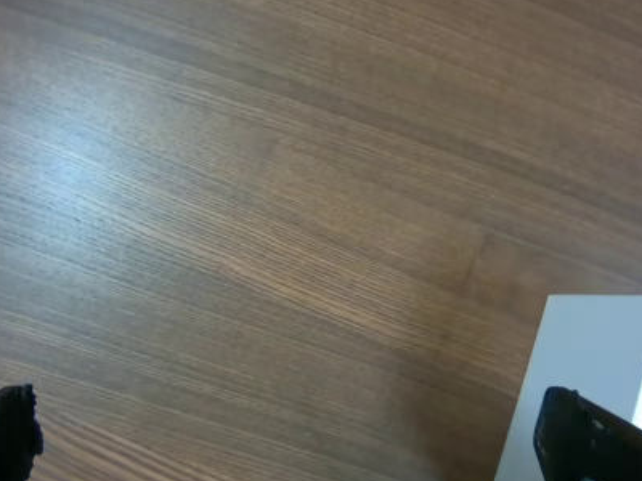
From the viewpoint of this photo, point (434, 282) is 372 mm away.
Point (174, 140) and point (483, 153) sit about 224 mm from each other.
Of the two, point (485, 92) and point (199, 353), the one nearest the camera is point (199, 353).
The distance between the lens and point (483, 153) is 389 mm.
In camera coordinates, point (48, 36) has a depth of 346 mm.
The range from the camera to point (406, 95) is 384 mm.
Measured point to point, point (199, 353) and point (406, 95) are 235 mm apart.
